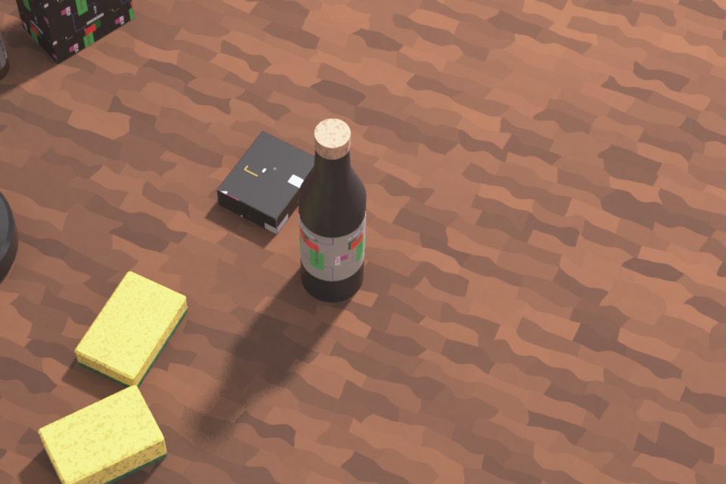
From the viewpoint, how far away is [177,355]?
1.46 m

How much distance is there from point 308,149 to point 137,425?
356 mm

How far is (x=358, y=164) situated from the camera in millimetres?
1575

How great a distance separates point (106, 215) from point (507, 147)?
1.330ft

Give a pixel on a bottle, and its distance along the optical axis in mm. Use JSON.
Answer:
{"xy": [332, 218], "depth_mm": 1370}

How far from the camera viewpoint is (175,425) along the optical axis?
55.93 inches

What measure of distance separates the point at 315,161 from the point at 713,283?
0.43 metres

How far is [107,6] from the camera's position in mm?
1624

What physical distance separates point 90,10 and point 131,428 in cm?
46.8

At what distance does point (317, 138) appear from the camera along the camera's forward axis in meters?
1.31

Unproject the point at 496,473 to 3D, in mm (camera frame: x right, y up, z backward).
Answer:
(119, -205, -1401)

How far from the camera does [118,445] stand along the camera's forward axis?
1.37 m

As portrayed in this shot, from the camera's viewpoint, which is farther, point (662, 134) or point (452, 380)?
point (662, 134)

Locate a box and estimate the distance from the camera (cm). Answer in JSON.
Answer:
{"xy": [266, 182], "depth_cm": 152.8}

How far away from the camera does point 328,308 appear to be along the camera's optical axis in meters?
1.49

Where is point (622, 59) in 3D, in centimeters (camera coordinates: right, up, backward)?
(27.2, 19.1, -165.2)

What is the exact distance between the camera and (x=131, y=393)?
1.39m

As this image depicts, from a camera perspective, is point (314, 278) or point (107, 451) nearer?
point (107, 451)

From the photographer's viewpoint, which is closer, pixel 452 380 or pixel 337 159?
pixel 337 159
